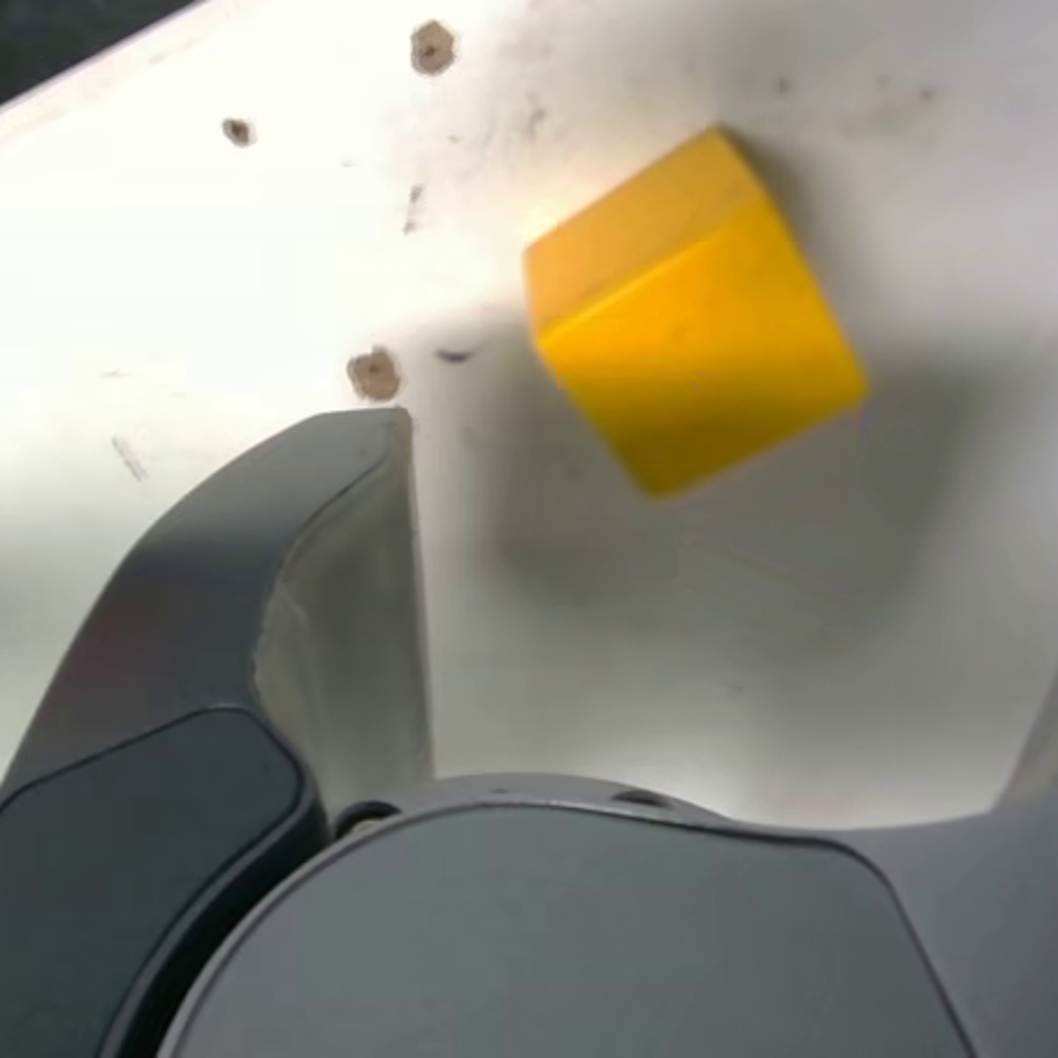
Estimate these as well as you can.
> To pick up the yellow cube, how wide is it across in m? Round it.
I'd say 0.04 metres.
